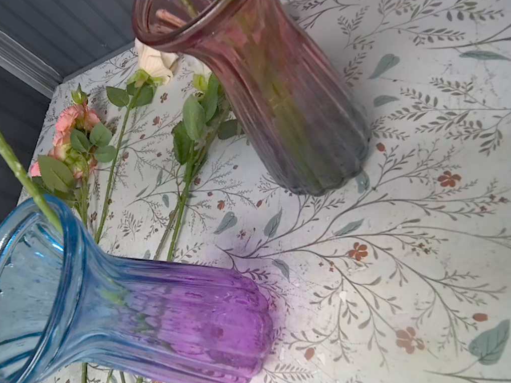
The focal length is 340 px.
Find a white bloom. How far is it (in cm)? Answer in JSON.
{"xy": [157, 62], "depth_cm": 53.1}
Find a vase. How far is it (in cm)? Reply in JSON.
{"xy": [304, 120], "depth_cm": 25.2}
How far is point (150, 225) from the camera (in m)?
0.465
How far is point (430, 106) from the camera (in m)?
0.305
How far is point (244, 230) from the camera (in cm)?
37.5
